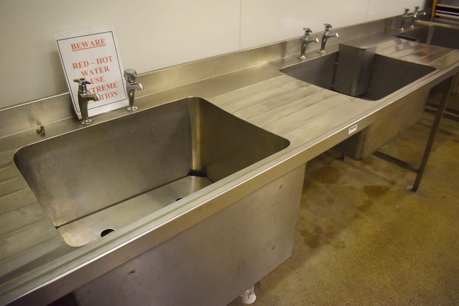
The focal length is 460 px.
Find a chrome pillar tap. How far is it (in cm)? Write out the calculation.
Position in the image: (85, 99)
Edges: (83, 77), (86, 124)
Size in the image = √((86 - 83)² + (124 - 77)²) = 47 px
Actual size ≈ 14.8 cm
Depth = focal length · actual size / size in the image = 460 · 14.8 / 47 = 144.9 cm
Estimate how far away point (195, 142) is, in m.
1.790
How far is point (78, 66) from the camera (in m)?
1.489
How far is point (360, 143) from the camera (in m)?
1.788
